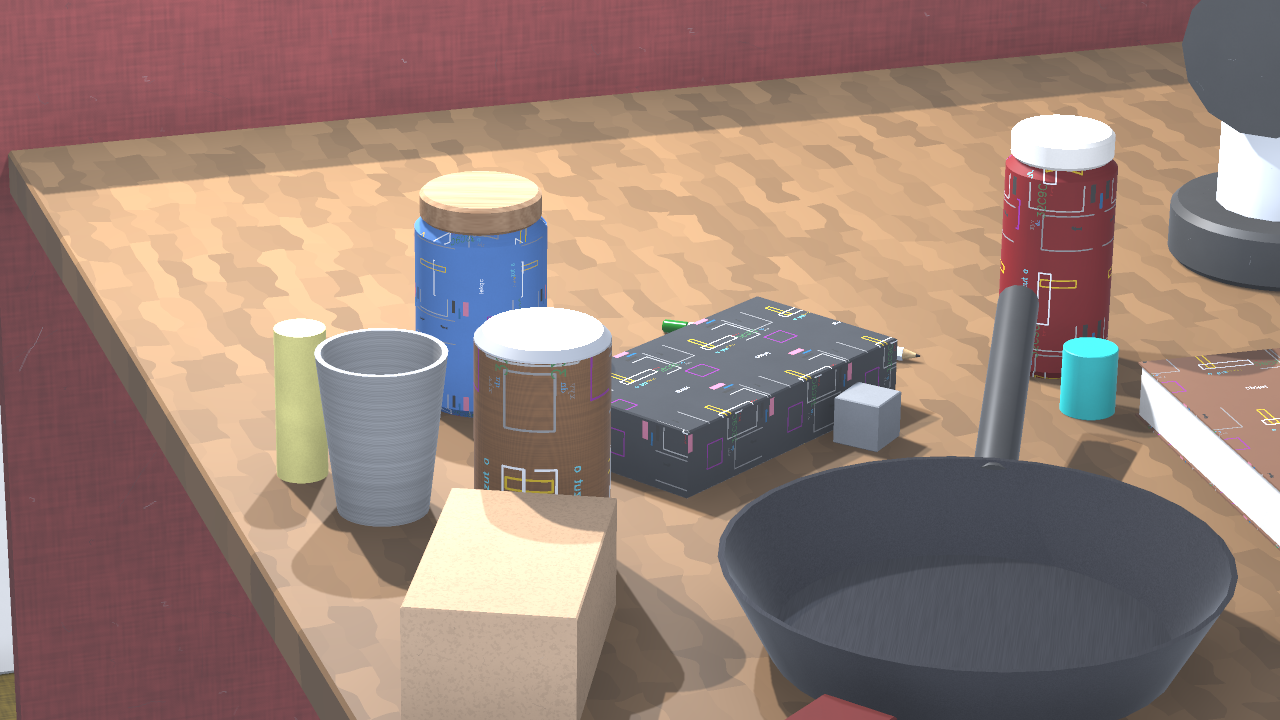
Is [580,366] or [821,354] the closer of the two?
[580,366]

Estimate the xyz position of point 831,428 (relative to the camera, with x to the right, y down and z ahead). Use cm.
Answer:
(10.1, 3.6, 204.3)

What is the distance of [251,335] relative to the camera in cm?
216.4

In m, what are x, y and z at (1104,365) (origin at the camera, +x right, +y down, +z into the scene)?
(0.247, 0.003, 2.053)

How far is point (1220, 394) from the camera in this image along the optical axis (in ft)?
6.62

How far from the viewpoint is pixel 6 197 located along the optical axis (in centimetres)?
246.9

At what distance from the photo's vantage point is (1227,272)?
225.4 centimetres

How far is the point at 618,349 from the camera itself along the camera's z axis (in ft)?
7.06

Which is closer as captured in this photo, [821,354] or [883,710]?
[883,710]

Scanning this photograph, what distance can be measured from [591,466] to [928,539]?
0.574ft

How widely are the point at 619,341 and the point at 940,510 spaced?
0.32 meters

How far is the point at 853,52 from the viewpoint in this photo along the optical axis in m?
2.63

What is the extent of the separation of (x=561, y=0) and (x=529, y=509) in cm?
80.3

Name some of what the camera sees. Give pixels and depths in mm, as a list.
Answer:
- cylinder (1089, 378): 2054 mm
- cup (382, 421): 1894 mm

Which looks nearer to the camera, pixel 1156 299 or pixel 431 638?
pixel 431 638

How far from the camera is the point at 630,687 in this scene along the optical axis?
1.76 meters

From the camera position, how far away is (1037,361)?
6.921 feet

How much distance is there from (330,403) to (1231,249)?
0.61m
